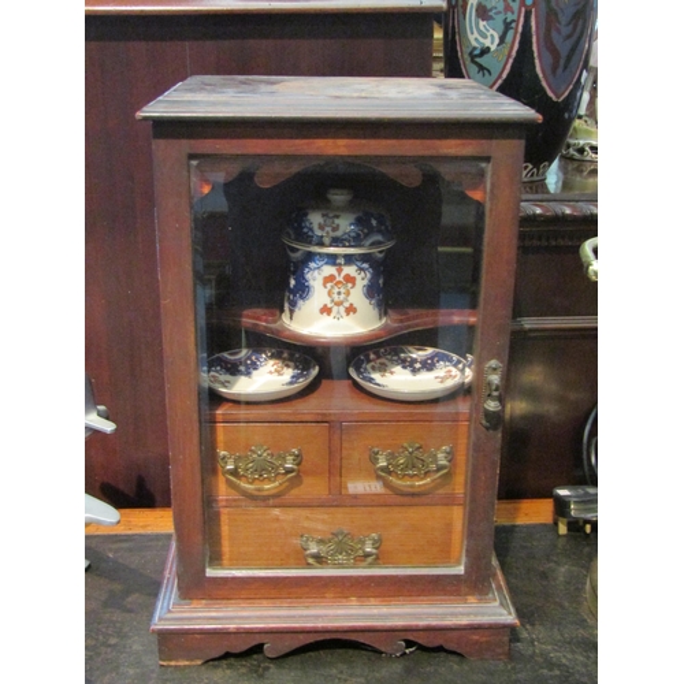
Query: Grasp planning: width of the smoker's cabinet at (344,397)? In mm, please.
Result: 335
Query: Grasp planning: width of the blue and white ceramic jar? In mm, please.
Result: 94
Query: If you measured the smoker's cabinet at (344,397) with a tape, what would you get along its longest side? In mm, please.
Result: 556
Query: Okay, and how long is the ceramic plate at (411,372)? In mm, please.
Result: 123
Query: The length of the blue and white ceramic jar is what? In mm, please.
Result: 147
